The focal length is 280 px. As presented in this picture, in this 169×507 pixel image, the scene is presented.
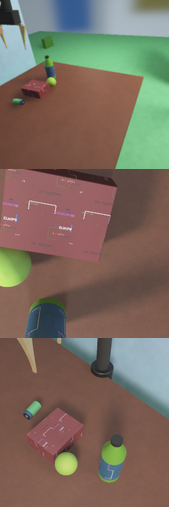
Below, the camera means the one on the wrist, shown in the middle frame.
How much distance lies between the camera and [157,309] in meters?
0.52

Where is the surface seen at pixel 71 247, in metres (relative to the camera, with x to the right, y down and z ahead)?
(-0.018, -0.009, 0.389)

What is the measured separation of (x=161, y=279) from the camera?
1.600ft

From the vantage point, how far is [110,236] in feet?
1.46

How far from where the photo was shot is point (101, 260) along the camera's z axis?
1.526 ft

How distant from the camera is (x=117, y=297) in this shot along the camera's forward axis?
499mm

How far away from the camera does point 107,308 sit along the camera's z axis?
508 mm

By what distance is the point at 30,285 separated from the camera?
0.48 m

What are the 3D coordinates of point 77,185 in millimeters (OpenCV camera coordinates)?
(-10, -85, 351)

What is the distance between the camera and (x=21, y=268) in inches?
15.67

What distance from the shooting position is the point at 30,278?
1.549 feet
